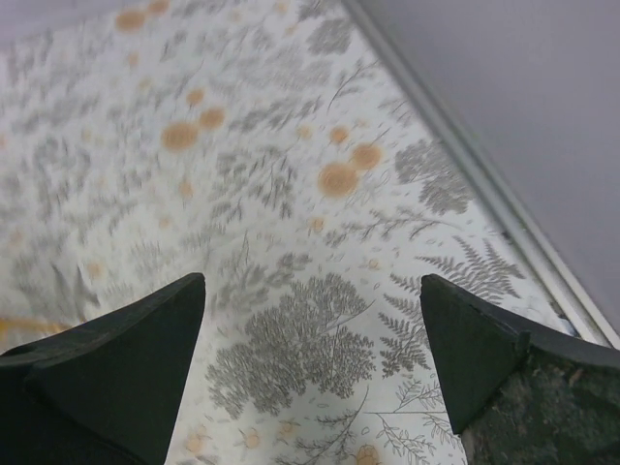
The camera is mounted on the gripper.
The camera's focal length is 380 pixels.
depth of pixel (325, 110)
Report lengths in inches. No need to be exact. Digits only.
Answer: 16
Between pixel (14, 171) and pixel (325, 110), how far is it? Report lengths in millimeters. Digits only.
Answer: 347
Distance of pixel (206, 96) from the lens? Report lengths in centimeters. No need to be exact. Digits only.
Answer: 43
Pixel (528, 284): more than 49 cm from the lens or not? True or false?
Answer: false
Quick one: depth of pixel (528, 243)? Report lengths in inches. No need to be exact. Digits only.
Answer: 14
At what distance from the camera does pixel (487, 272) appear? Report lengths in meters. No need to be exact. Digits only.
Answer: 0.35
